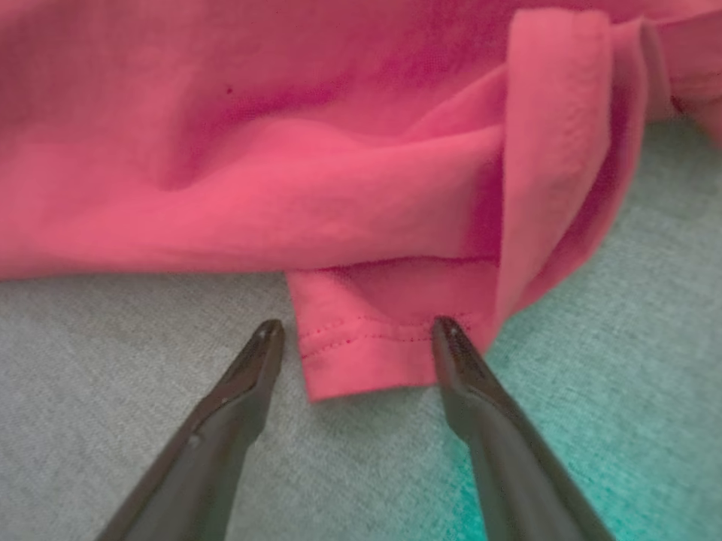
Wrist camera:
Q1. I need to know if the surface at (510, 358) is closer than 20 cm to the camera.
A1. yep

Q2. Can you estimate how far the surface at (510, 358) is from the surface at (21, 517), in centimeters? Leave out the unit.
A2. 14.8

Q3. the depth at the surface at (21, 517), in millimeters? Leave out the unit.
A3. 97

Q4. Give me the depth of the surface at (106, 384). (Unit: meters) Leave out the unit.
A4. 0.106

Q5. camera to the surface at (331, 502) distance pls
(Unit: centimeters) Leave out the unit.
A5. 8.6

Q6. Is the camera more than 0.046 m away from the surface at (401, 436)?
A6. yep

